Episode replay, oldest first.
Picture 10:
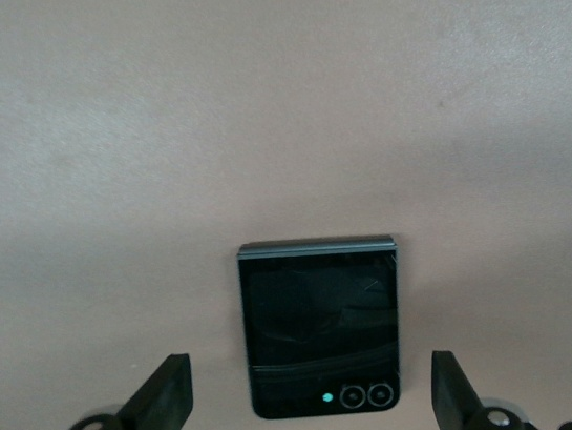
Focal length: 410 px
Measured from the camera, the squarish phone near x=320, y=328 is 18.6cm away.
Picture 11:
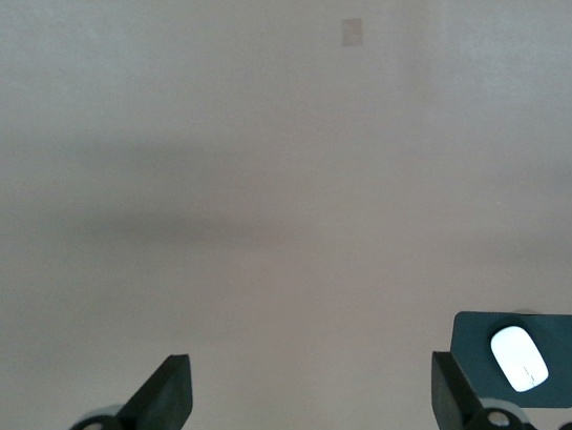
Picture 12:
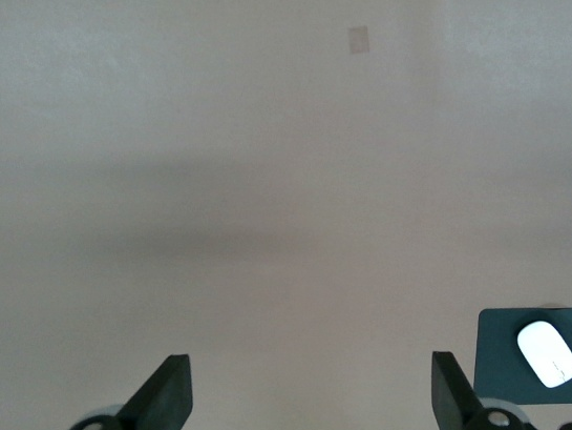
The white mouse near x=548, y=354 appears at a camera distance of 56.4cm.
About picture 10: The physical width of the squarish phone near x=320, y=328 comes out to 6.9cm.
